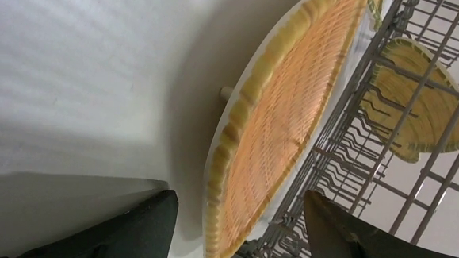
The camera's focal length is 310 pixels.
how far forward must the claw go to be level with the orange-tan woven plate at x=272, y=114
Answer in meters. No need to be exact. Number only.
0.09
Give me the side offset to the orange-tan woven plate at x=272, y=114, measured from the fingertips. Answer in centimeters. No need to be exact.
right 2
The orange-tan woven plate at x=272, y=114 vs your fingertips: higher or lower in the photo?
higher
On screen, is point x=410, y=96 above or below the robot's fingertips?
above
